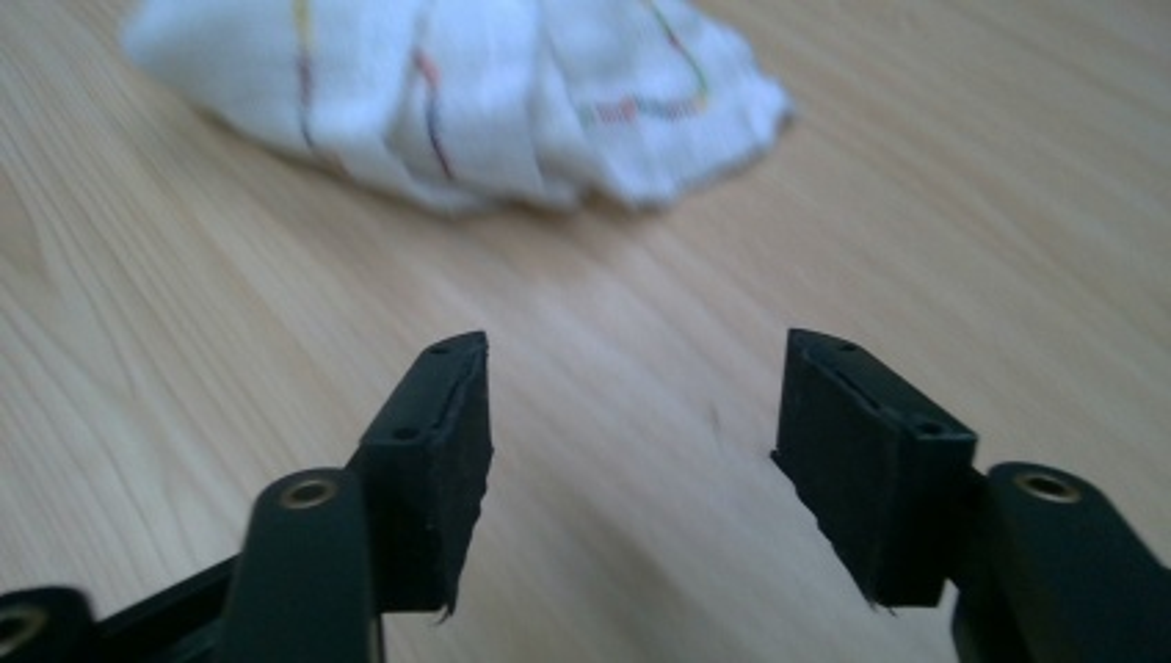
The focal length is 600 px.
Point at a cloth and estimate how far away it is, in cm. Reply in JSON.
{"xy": [473, 103], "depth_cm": 16.3}
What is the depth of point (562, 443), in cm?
15.0
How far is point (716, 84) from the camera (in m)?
0.213
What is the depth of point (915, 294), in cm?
18.3
